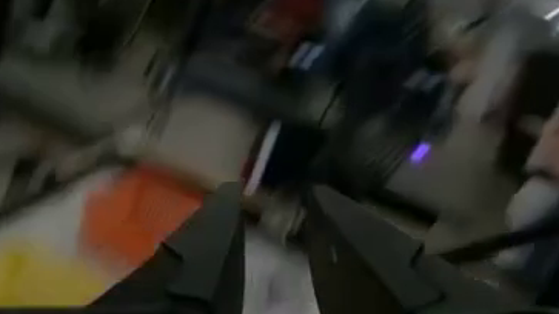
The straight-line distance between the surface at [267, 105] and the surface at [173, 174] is 13 in.
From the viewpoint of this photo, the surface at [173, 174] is 35 in away.
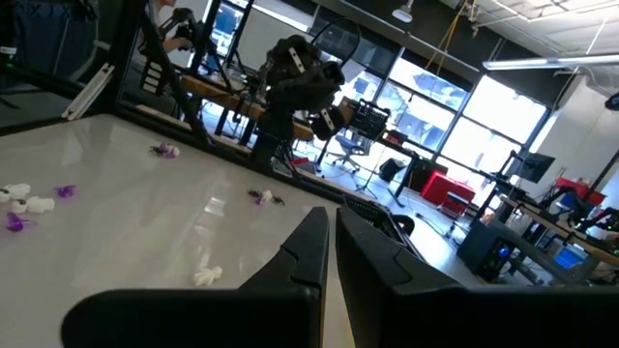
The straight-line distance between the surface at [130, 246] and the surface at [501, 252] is 93 in.
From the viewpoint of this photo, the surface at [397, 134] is 125 in away.
